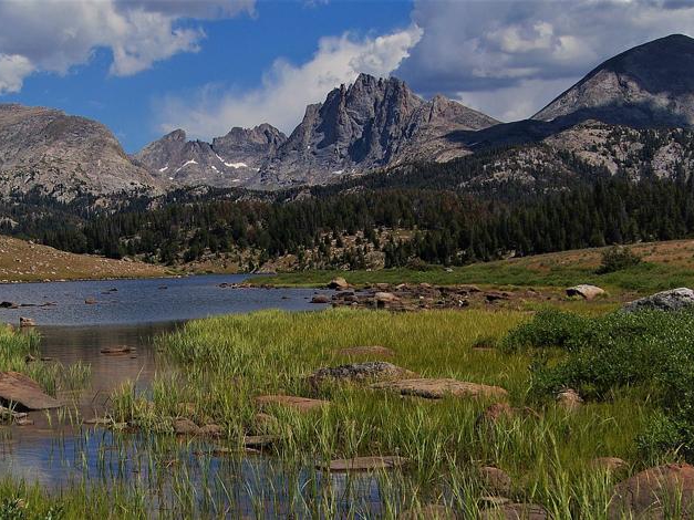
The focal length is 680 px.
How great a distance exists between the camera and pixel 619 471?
10.6 m

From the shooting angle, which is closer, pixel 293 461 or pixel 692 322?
pixel 293 461

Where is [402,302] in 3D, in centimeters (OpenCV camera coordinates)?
(557, 430, 6880)

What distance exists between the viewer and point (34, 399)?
1938 cm

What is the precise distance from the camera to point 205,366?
26.1 metres

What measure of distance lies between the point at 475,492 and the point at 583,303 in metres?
48.0

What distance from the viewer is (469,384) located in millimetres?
17242

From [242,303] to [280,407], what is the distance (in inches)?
2546

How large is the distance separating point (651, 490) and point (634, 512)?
51 centimetres

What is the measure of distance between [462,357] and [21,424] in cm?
1390

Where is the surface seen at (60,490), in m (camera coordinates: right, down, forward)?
(-4.64, 3.74, 11.08)

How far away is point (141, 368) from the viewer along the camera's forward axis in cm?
2652

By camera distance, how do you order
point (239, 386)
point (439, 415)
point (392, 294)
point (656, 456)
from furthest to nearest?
1. point (392, 294)
2. point (239, 386)
3. point (439, 415)
4. point (656, 456)

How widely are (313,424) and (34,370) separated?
14.5 m

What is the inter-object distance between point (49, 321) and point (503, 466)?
174 feet

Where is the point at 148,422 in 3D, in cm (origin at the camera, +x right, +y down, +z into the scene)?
(-453, 371, 1562)

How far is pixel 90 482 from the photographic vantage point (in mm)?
11557

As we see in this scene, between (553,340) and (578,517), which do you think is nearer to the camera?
(578,517)

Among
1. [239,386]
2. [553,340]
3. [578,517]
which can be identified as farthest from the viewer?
[553,340]

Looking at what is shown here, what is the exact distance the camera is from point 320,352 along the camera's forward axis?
26.7 meters

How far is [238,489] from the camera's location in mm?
11293

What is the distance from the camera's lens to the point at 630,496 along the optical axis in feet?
30.3

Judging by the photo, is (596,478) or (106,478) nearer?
(596,478)
